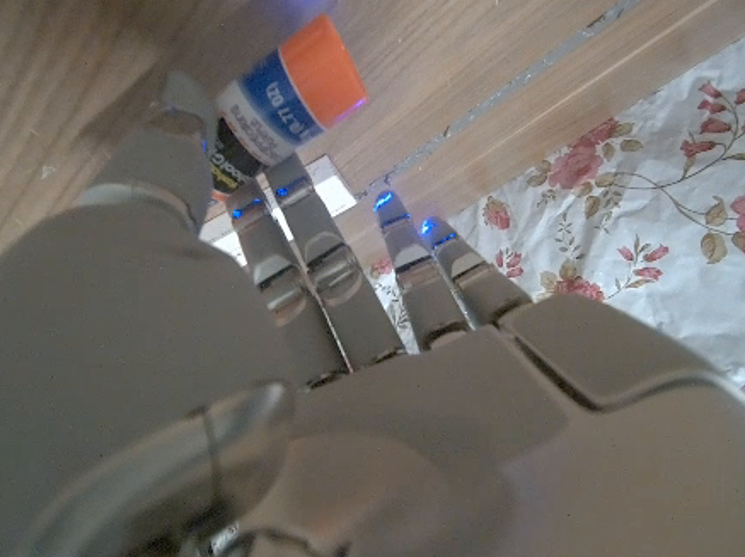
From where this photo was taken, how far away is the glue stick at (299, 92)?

It's about 11.1 centimetres away.

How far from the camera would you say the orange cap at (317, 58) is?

It's about 10.7 centimetres away.

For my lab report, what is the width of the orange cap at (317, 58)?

1.7 centimetres or so.

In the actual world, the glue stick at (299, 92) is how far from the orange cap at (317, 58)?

About 1.0 centimetres, straight-line.

